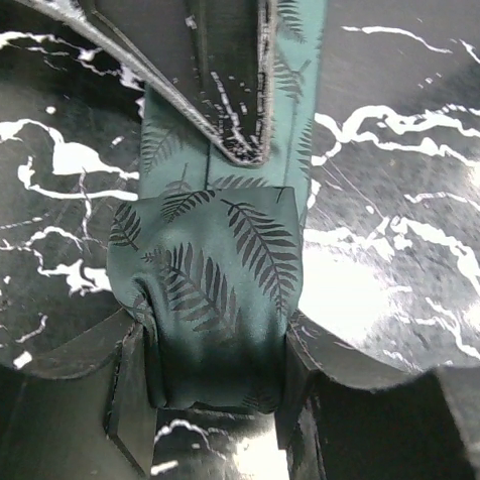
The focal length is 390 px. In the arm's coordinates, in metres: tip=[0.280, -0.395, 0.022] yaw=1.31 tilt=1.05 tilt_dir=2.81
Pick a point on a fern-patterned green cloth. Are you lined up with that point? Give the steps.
Fern-patterned green cloth: pixel (204, 262)
Spot straight below the gripper: (219, 296)
Gap right in the picture ≈ -0.009 m
Gap up in the picture ≈ 0.008 m
Picture right, in the arm's axes = (cos(yaw), sin(yaw)) = (cos(1.31), sin(1.31)) = (0.258, 0.966)
Picture up, in the arm's axes = (-sin(yaw), cos(yaw)) = (-0.966, 0.258)
Move = gap right * picture right + gap up * picture up = -0.009 * (0.258, 0.966) + 0.008 * (-0.966, 0.258) = (-0.010, -0.007) m
New position = tip + move = (0.280, -0.395) + (-0.010, -0.007) = (0.270, -0.402) m
Distance to move = sqrt((-0.010)^2 + (-0.007)^2) = 0.012 m
Lined up (within 0.02 m)? 0.012 < 0.02, so yes
